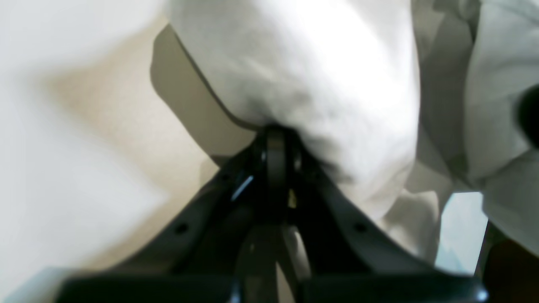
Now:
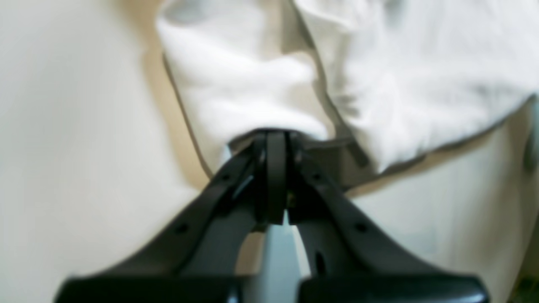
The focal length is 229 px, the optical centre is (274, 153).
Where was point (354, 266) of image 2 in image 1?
on the gripper
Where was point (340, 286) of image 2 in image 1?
on the gripper
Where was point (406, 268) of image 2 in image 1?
on the gripper
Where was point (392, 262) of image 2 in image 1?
on the gripper
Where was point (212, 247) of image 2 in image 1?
on the gripper
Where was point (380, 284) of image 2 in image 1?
on the gripper
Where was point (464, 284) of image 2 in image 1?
on the gripper
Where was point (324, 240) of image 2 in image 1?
on the gripper
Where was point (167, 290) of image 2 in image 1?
on the gripper
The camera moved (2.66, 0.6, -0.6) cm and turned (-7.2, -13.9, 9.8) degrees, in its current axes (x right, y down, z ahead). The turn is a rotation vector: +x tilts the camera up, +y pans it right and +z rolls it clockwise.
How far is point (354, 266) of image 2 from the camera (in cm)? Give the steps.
In image 1: it moves with the camera, so can't triangulate
Depth by eye ~ 5.5 cm
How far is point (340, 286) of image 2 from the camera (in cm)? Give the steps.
In image 1: it moves with the camera, so can't triangulate
Depth by eye ~ 3.8 cm
